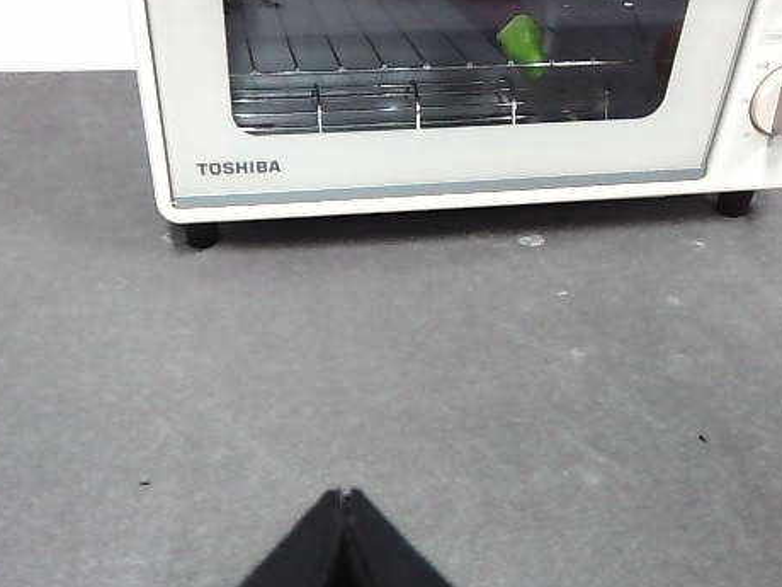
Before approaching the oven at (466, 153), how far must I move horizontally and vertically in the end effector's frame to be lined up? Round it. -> 6 centimeters right, 3 centimeters up
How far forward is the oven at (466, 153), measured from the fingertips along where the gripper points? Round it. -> 31 centimeters
